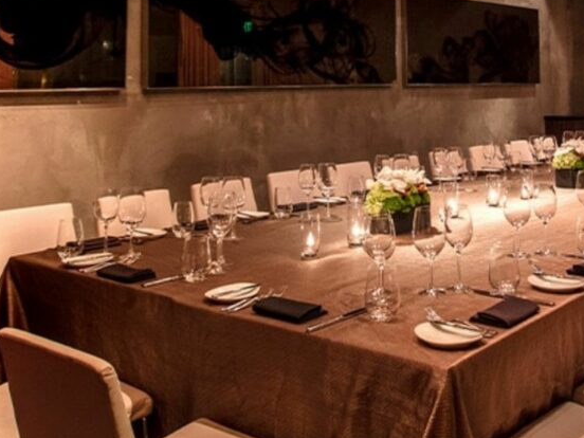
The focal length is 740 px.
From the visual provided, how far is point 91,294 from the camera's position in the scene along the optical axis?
8.16 ft

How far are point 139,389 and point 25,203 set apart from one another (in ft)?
7.39

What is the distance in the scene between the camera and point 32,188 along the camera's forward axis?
428 cm

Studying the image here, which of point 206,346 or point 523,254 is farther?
point 523,254

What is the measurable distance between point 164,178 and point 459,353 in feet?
11.6

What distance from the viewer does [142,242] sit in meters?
3.05

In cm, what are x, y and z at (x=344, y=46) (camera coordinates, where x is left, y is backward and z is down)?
(-42, -592, -140)

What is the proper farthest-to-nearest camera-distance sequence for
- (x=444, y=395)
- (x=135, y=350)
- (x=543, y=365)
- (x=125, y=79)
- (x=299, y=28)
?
(x=299, y=28) > (x=125, y=79) > (x=135, y=350) > (x=543, y=365) > (x=444, y=395)

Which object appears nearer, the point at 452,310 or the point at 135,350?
the point at 452,310

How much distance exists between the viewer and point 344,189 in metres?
4.61

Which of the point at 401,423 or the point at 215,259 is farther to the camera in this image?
the point at 215,259

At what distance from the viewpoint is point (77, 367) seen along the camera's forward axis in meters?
1.42

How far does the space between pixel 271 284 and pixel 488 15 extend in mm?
5928

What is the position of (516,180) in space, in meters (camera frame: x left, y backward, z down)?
(-1.35, -4.33, -0.23)

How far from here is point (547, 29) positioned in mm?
8499

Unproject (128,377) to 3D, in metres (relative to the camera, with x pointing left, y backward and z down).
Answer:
(0.51, -2.40, 0.49)

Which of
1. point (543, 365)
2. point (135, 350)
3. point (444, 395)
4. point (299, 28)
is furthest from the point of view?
point (299, 28)

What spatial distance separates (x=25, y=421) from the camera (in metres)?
1.67

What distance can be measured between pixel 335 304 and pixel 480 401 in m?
0.51

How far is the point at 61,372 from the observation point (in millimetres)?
1476

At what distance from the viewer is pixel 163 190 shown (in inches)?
148

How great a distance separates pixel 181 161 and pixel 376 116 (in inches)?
79.0

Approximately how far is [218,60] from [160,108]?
0.55 meters
